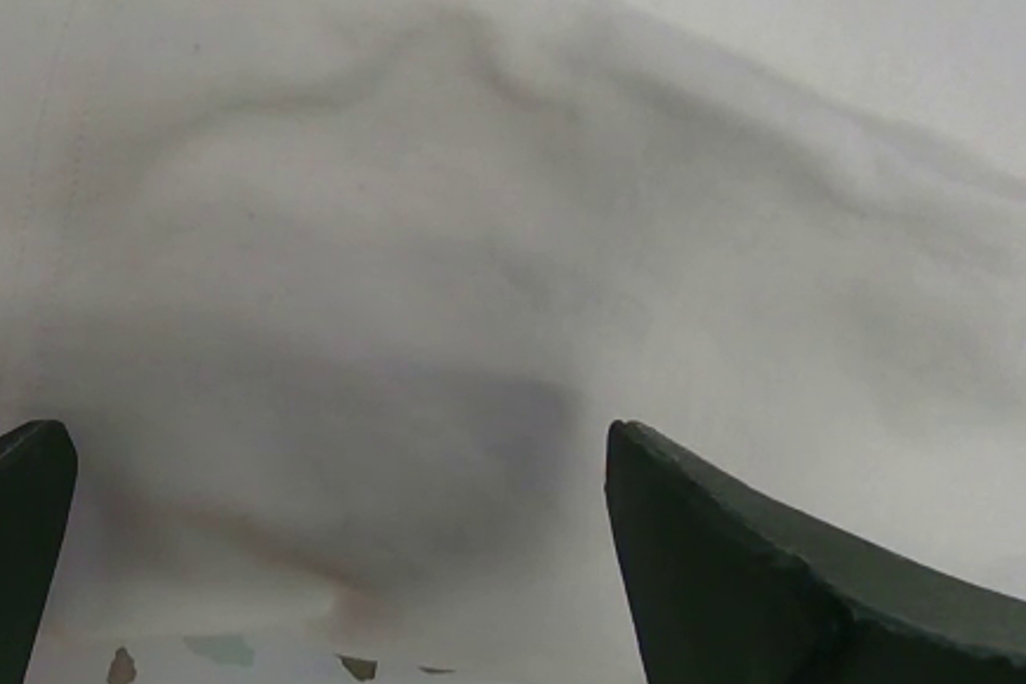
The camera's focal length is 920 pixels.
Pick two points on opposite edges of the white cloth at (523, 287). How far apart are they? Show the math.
True span ≈ 12.5 cm
Endpoints: (399, 654), (619, 7)
Apparent span = √((619 − 399)² + (654 − 7)²) = 683 px
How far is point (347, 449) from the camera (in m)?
0.165
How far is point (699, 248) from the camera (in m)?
0.166
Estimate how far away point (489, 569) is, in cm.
17.6
